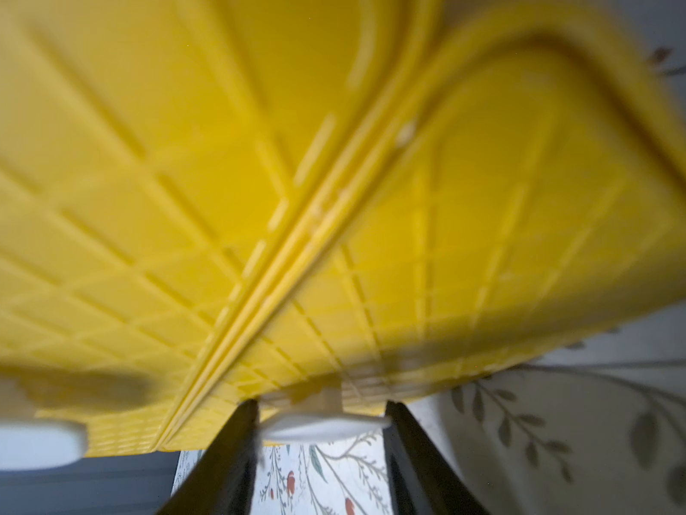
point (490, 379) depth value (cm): 8.7
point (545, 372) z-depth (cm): 7.6
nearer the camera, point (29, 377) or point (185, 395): point (29, 377)
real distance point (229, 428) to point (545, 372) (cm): 8.3
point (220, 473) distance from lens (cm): 6.4
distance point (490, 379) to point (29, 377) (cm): 11.7
